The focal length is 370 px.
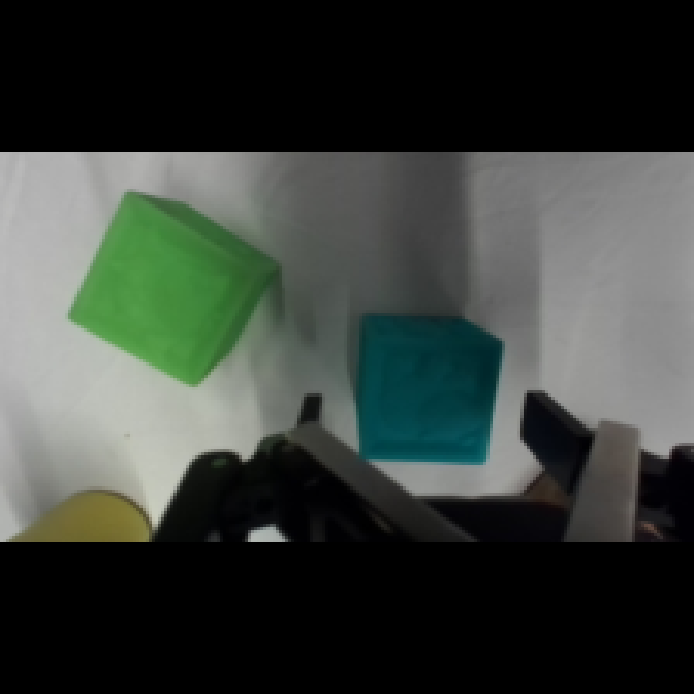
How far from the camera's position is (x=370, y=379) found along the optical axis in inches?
6.09

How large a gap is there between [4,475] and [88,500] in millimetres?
56

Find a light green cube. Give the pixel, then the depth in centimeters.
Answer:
(171,286), 14.2 centimeters

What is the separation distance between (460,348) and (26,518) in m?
0.271

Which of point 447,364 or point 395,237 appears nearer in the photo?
point 447,364

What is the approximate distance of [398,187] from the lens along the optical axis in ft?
0.599

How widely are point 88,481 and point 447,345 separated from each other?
0.220m

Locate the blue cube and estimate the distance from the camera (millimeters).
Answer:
(426, 388), 156 millimeters

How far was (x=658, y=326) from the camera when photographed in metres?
0.200

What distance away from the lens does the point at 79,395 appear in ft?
0.679

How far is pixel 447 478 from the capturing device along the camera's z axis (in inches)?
8.71

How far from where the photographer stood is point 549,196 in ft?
0.605

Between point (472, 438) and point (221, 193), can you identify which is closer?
point (472, 438)

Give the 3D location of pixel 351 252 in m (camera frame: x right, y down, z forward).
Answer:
(0.002, -0.050, 0.189)

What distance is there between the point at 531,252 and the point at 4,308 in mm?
273

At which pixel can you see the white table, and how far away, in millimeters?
[605, 264], 192 millimeters

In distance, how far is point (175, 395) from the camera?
20.7cm

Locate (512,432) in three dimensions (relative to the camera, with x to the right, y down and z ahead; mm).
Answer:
(94, 46, 214)

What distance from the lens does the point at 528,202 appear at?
185mm

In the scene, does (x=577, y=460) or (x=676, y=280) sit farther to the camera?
(x=676, y=280)
